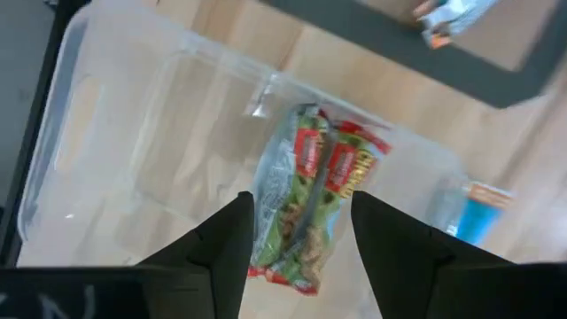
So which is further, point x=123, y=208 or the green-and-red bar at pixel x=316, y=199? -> That would be point x=123, y=208.
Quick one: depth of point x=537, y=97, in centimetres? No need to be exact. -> Looks like 20 centimetres.
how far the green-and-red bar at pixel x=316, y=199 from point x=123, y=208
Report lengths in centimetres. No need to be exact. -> Estimated: 15 centimetres.
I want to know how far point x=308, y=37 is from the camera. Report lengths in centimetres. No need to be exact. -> About 20 centimetres.
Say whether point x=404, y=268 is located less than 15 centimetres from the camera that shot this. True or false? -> True.
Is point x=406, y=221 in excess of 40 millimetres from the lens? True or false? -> True.
